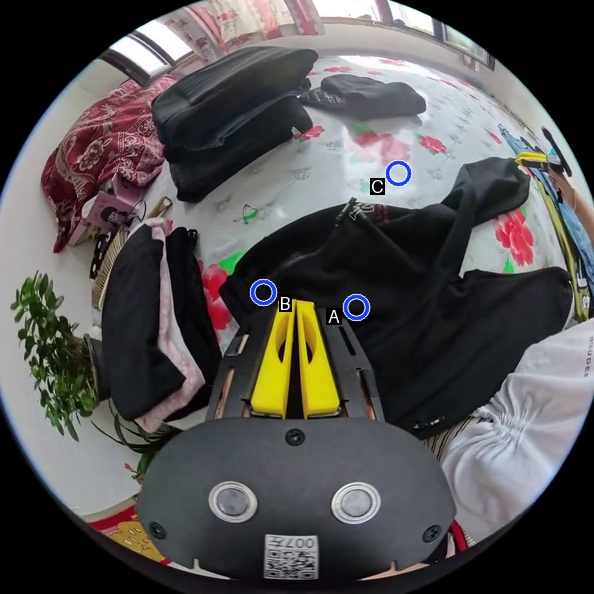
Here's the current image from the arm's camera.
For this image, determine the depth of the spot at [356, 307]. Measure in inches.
8.9 inches

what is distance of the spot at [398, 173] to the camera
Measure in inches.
9.5 inches

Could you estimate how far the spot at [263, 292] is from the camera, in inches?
10.0 inches

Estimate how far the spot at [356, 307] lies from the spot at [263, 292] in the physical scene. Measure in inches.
5.3 inches

